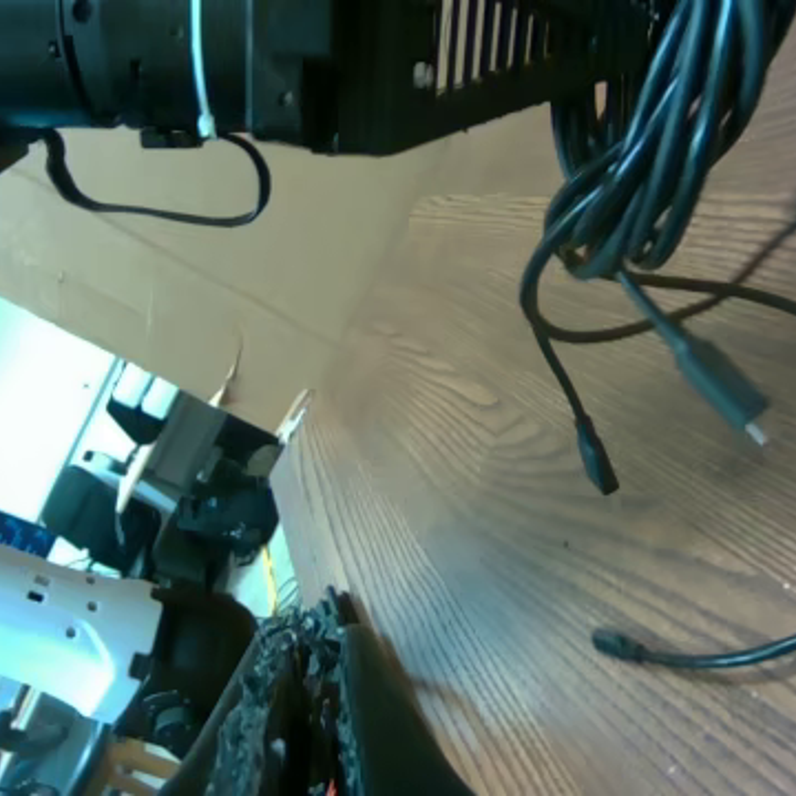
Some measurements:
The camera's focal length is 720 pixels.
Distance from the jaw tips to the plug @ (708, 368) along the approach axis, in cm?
25.0 cm or so.
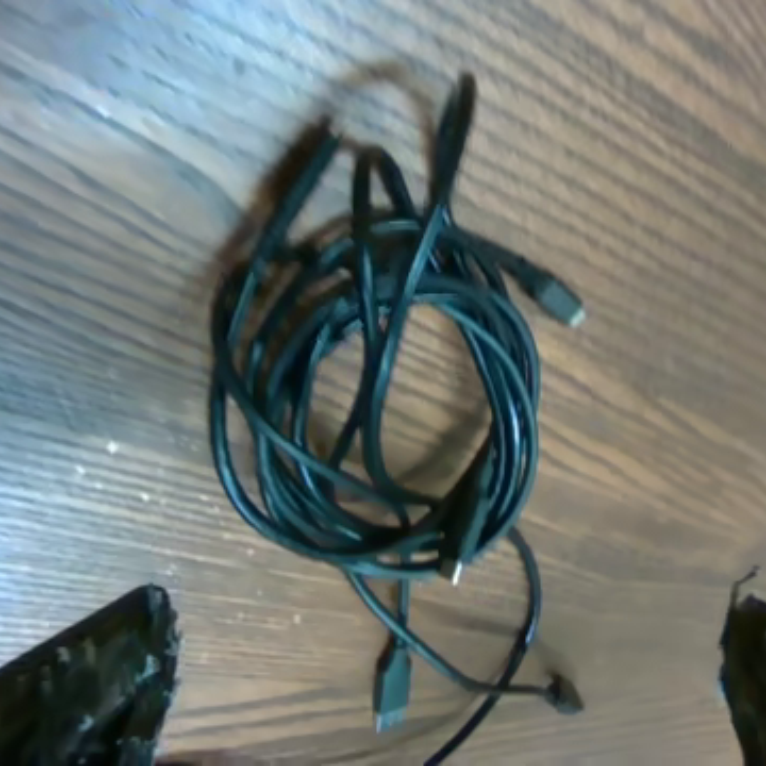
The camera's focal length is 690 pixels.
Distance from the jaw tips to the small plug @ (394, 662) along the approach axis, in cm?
13.0 cm or so.
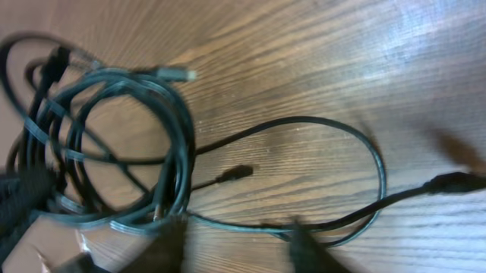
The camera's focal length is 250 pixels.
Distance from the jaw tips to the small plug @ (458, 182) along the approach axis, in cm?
6.9 cm or so.
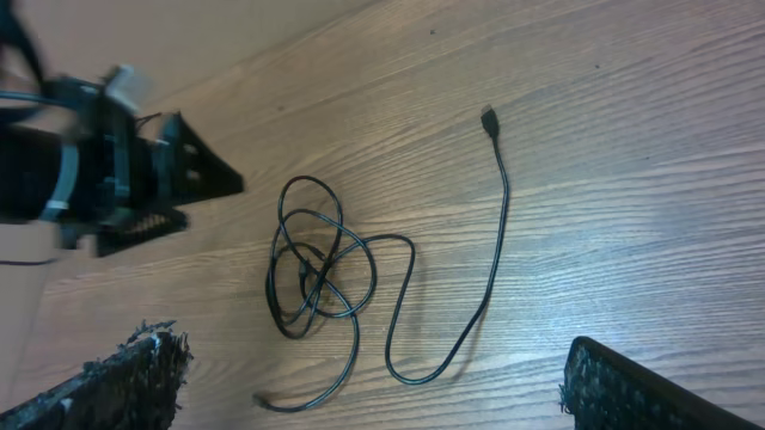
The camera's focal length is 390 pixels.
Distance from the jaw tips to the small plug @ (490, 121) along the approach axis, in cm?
38.7 cm or so.
